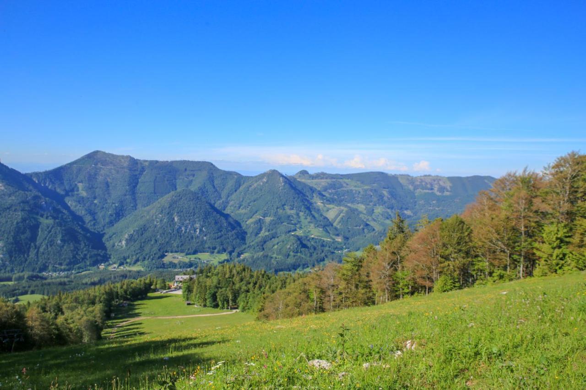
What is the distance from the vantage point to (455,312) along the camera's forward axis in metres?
13.6

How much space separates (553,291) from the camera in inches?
635

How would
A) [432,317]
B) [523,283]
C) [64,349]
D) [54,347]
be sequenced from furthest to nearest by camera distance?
1. [523,283]
2. [54,347]
3. [64,349]
4. [432,317]

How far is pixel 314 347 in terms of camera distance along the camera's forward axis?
30.7 ft

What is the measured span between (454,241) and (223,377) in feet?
152

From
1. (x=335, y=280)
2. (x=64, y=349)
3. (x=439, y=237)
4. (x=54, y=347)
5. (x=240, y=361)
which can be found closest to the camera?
(x=240, y=361)

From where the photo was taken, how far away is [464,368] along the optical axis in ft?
22.8

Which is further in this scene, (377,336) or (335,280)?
(335,280)

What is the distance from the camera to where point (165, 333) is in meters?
26.0

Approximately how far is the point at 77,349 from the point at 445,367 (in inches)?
831

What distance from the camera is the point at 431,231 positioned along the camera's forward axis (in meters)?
47.0

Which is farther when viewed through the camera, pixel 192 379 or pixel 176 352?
pixel 176 352

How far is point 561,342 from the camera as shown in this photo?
7.32 metres

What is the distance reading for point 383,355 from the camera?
7.89m

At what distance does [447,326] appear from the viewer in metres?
10.1

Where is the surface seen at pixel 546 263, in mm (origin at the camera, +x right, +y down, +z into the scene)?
(31086, 8409, 37062)

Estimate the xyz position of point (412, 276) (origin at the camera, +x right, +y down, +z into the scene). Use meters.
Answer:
(18.91, 12.95, 47.81)

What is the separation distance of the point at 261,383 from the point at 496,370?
5.03 metres

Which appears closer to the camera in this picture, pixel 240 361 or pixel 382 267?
pixel 240 361

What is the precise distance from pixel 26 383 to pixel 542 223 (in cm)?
5164

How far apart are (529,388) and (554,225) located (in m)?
41.7

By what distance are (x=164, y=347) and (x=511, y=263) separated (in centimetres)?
4731

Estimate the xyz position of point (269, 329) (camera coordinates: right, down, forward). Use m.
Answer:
(-1.75, 10.17, 22.88)
